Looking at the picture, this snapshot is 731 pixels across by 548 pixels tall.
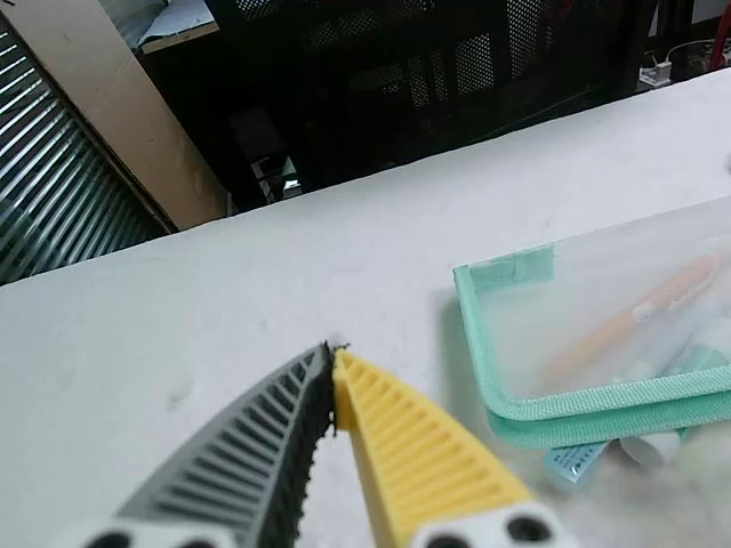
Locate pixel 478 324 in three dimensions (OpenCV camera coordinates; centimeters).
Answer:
(5.9, 2.7, 26.9)

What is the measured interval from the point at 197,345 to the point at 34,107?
63.9cm

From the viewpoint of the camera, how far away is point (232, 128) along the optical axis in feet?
5.57

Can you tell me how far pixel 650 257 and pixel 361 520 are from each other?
222 mm

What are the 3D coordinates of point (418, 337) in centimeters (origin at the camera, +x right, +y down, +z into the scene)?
(3.2, 3.8, 30.6)

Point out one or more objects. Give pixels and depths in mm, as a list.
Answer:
- pouch [605, 332]: 273 mm

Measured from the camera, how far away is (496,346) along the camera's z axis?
28.6 centimetres

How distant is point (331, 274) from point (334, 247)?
1.29 inches

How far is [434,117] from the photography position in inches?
23.99

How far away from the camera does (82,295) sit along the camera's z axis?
43.4cm

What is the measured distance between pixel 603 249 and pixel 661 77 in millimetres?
2038

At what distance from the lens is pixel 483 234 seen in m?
0.37

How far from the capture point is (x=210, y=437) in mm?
96

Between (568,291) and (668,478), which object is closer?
(668,478)

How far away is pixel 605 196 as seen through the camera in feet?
1.19

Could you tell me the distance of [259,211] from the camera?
1.528 feet

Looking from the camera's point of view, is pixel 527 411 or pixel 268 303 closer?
pixel 527 411

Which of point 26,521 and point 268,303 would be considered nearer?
point 26,521
